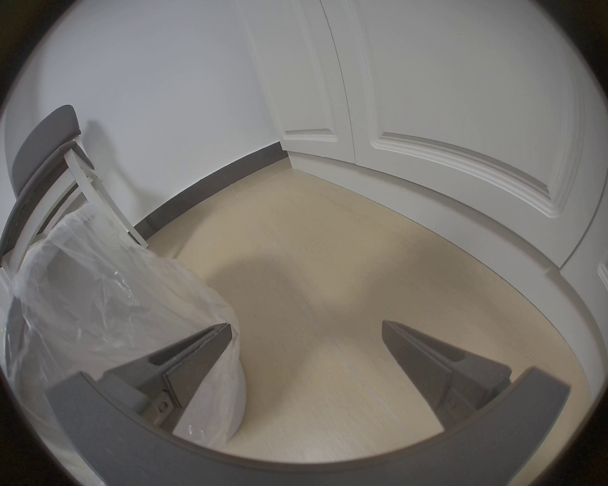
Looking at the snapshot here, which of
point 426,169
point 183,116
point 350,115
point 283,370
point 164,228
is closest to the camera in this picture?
point 283,370

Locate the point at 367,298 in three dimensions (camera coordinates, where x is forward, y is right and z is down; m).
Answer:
(0.214, 0.090, 0.076)

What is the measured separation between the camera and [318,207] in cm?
40.4

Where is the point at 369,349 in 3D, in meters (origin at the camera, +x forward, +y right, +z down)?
(0.168, 0.079, 0.126)

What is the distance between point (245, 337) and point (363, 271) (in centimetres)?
20.6

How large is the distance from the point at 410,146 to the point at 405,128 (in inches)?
1.06

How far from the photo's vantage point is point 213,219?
522 mm

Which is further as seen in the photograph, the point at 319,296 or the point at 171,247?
the point at 171,247

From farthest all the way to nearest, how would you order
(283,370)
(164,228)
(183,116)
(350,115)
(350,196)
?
1. (164,228)
2. (183,116)
3. (350,196)
4. (350,115)
5. (283,370)

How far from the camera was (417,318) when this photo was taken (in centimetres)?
17.4

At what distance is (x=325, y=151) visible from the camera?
389 millimetres

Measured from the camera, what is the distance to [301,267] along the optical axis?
0.28 metres

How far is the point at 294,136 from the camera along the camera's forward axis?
46.8cm

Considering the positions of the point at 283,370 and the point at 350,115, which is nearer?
the point at 283,370

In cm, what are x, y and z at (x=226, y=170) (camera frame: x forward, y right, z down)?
(70.3, -37.1, -35.3)

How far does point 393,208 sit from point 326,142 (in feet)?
0.74

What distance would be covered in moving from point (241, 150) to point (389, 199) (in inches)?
27.63

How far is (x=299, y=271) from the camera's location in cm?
28.1

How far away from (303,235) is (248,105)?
0.71 m

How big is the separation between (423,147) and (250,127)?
0.75m

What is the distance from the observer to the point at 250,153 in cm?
71.4

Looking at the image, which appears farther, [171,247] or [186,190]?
[186,190]

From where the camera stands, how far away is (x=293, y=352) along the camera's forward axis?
18.8 cm
